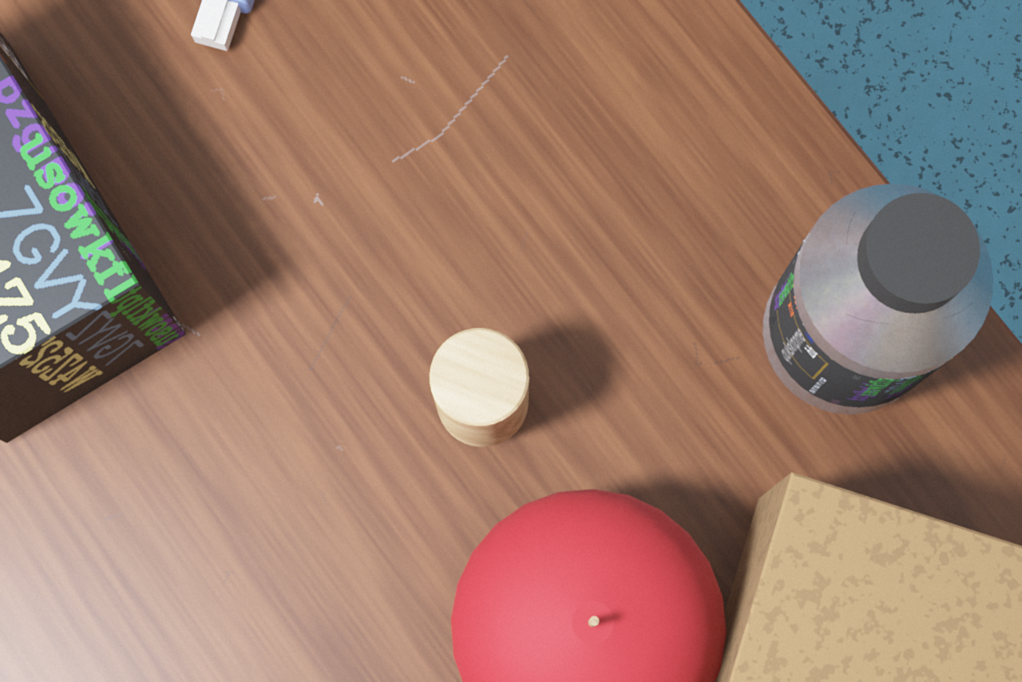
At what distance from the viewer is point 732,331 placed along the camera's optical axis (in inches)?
22.84

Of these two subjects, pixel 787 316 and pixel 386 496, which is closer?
pixel 787 316

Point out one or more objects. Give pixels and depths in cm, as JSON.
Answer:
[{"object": "bottle", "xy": [877, 299], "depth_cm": 48.0}]

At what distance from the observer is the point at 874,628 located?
0.490m

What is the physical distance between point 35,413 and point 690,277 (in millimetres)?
214

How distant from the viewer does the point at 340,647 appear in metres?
0.562

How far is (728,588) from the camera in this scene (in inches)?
22.22

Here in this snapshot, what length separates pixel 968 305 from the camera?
491mm

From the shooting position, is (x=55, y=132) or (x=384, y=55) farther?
(x=384, y=55)

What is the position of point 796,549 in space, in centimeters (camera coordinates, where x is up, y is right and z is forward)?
(-5.8, 7.9, 49.4)

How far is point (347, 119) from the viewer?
595 millimetres

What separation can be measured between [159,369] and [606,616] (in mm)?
179

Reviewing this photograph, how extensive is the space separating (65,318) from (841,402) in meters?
0.236

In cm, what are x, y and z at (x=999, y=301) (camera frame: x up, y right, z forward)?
(3.1, 38.9, 142.1)

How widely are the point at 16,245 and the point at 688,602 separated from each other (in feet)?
0.709

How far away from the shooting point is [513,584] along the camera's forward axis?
1.632ft

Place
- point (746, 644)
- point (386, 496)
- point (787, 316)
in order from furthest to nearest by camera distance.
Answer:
point (386, 496) → point (787, 316) → point (746, 644)

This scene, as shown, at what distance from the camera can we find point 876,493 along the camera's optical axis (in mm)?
570
